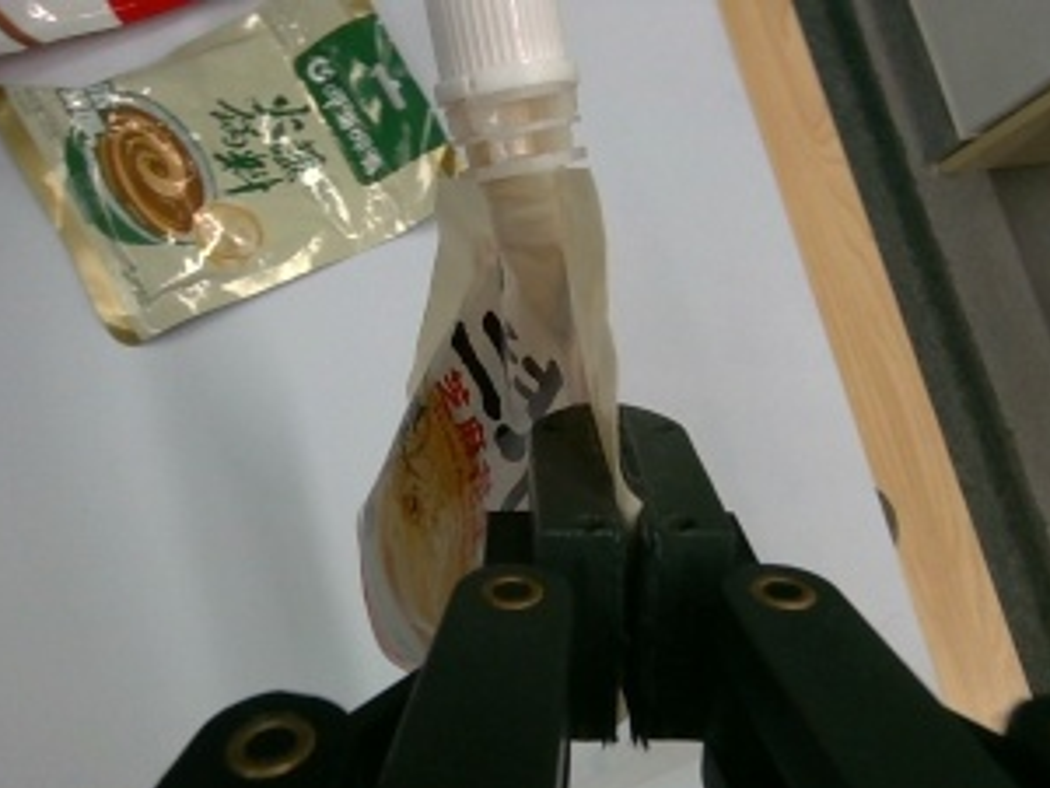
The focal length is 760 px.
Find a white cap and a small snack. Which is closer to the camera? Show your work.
White cap: pixel (495, 36), depth: about 9.3 cm
Small snack: pixel (232, 166), depth: about 34.3 cm
Comparison: 9.3 < 34.3
Closer: white cap
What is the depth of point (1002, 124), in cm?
133.1
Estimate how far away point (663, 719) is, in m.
0.080
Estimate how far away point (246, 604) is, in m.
0.314
